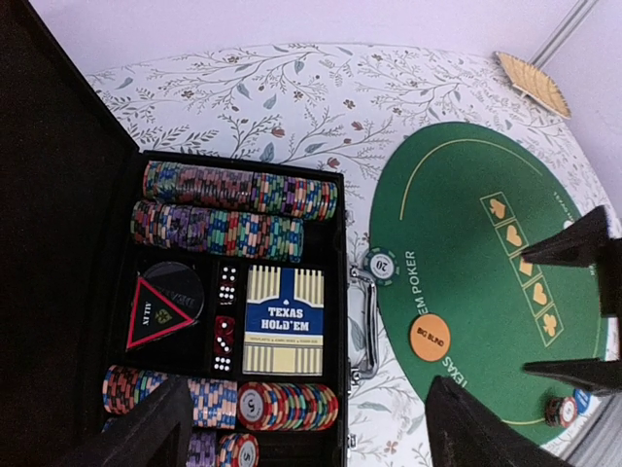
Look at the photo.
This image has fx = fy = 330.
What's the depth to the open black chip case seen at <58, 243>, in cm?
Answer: 19.3 centimetres
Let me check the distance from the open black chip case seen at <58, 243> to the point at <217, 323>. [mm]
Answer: 142 millimetres
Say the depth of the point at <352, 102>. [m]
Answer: 0.428 metres
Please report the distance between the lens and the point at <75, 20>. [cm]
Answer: 27.6 centimetres
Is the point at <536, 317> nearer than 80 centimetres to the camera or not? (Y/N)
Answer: Y
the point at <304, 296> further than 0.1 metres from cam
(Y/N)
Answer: Y
